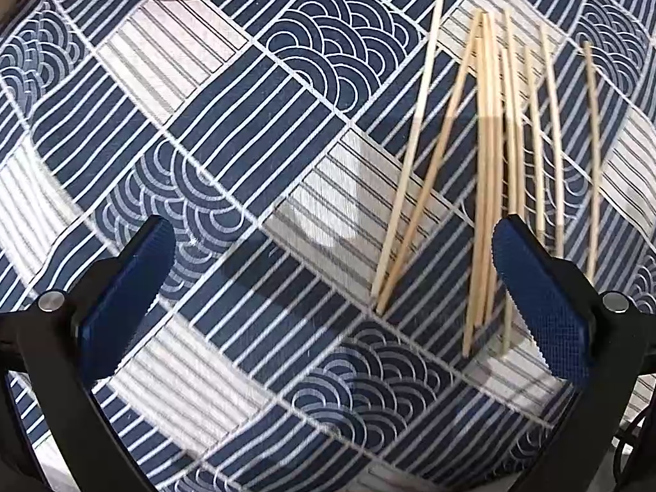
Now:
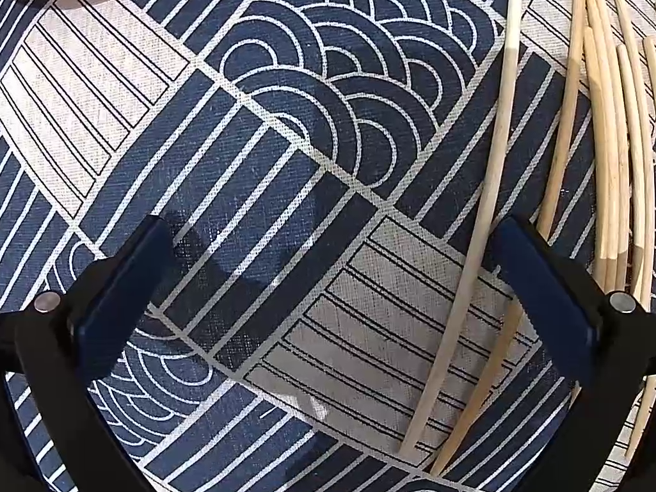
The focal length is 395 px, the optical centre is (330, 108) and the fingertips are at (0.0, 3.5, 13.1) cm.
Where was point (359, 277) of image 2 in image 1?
[335, 162]
